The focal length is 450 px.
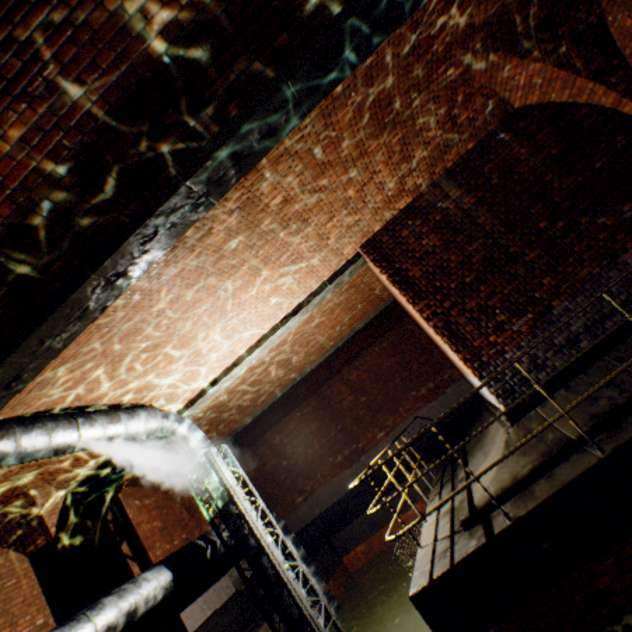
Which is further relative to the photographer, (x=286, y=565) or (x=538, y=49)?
(x=286, y=565)

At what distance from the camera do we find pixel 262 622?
1044 centimetres

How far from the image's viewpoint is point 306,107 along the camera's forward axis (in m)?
4.19

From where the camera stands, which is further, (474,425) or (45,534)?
(474,425)

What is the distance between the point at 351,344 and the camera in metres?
17.0

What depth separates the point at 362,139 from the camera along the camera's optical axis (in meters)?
6.21

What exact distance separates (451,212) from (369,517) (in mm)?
11188

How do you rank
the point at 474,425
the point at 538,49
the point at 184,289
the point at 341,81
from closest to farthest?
the point at 341,81 → the point at 184,289 → the point at 538,49 → the point at 474,425

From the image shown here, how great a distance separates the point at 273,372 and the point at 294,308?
14.6ft

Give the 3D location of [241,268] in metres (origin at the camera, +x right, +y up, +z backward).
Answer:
(-1.17, 0.75, -6.94)

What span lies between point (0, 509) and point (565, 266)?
10907mm

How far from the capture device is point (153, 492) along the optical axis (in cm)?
1357

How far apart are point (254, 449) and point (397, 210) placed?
1384cm

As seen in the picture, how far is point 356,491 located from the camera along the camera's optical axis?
1768 centimetres

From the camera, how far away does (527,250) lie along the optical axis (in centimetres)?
769

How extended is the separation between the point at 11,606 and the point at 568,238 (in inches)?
473

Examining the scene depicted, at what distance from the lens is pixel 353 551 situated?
50.4ft

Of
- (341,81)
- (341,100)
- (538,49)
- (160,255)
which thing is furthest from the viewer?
(538,49)

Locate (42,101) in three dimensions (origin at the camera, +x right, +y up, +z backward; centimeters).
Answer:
(-192, 150, -300)

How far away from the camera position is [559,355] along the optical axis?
7367 millimetres

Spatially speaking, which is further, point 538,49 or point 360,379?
point 360,379

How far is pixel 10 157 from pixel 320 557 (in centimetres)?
1420

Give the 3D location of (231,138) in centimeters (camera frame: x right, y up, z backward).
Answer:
(-75, 158, -389)
